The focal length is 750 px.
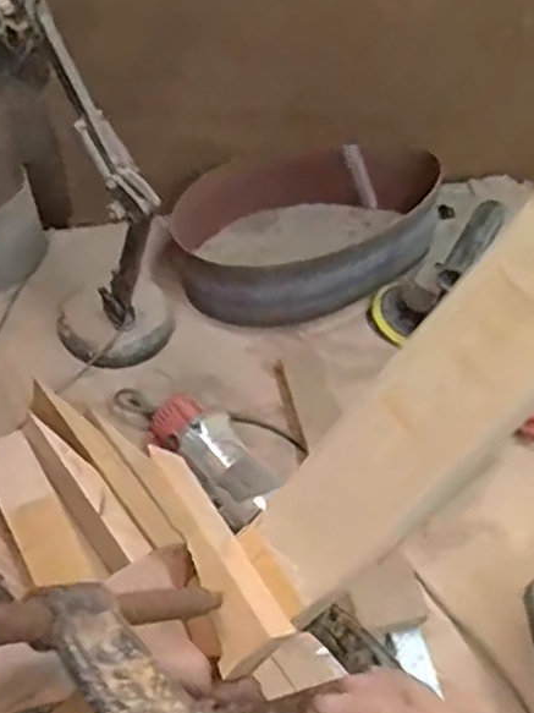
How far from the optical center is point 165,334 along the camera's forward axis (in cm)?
94.8

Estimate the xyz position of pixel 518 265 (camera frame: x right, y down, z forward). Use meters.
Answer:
(0.104, -0.036, 0.328)

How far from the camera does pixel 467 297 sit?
1.122 feet

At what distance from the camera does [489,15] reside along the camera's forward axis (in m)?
0.90

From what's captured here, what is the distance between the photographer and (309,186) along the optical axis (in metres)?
1.06

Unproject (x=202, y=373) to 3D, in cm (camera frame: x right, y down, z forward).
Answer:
(-8.2, 2.2, 93.5)

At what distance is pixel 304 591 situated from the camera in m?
0.40

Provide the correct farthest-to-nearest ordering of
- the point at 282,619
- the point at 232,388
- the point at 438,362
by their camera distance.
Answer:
the point at 232,388 > the point at 282,619 > the point at 438,362

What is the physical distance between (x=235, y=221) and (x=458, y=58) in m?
0.33

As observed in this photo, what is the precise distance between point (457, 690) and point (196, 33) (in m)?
0.73

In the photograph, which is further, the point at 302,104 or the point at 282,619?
the point at 302,104

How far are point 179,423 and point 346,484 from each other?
443mm

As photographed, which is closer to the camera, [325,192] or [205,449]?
[205,449]

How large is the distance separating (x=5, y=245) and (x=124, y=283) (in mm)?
212

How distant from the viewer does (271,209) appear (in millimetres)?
1068

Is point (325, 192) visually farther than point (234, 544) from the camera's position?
Yes

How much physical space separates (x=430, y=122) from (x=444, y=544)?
528 millimetres

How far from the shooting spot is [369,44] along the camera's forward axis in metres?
0.91

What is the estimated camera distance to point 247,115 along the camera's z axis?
0.96 m

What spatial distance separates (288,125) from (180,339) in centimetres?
29.9

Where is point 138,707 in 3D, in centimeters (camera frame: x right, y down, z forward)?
(-4.9, 13.5, 27.2)

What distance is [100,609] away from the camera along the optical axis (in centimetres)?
29.4

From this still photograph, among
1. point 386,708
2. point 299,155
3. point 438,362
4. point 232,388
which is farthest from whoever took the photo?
point 299,155
